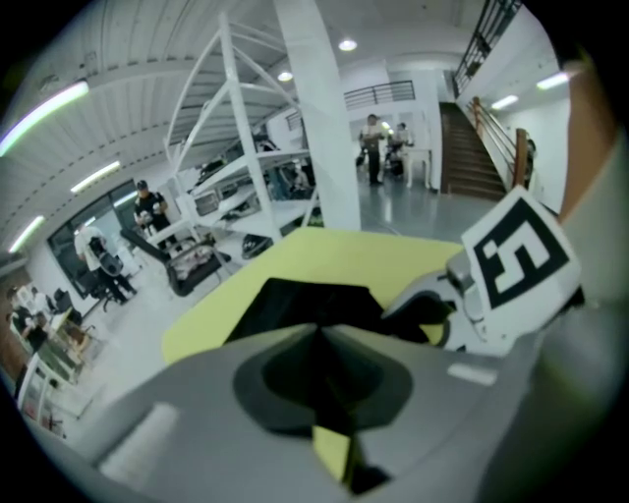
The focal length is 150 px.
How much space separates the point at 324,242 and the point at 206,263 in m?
1.06

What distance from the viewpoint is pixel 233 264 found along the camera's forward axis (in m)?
1.59

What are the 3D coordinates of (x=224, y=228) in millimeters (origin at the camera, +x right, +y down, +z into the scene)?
(-757, -197, 1091)

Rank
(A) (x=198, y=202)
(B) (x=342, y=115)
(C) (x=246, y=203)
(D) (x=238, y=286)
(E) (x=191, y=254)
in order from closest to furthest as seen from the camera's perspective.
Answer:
(D) (x=238, y=286), (B) (x=342, y=115), (E) (x=191, y=254), (C) (x=246, y=203), (A) (x=198, y=202)

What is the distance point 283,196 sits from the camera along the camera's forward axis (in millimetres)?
3583

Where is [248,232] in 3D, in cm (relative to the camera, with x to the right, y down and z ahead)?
(-49.8, -14.5, 100.9)

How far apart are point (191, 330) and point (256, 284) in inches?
7.85

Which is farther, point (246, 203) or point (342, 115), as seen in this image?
point (246, 203)

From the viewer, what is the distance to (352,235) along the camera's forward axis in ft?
1.62

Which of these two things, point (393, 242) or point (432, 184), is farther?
point (432, 184)

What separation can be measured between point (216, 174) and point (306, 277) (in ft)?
3.29

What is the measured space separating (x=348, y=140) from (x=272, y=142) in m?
2.92

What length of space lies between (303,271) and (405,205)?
204.4cm

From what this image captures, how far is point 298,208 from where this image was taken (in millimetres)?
1128

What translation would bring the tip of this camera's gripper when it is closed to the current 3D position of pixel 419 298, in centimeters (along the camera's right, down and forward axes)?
(10.6, -0.2, 3.2)

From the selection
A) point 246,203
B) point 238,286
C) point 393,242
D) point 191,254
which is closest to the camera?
point 238,286

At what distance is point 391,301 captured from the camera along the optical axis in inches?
10.47

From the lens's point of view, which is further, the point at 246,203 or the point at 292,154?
the point at 246,203

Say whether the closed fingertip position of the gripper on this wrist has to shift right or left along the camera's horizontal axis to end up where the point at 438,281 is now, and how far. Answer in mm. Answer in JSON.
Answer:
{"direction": "right", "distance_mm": 116}

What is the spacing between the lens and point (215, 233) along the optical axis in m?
2.39

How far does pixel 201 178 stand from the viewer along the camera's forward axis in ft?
4.02

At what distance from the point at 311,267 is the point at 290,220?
0.64 m

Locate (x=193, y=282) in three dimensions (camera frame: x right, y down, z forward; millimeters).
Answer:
(-869, 212, 851)

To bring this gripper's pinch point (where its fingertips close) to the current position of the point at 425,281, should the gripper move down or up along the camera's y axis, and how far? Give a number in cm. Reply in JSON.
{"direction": "up", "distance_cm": 2.1}

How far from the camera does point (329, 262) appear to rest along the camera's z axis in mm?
397

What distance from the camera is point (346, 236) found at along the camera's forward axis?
0.50 metres

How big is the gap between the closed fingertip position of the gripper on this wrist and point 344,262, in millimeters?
285
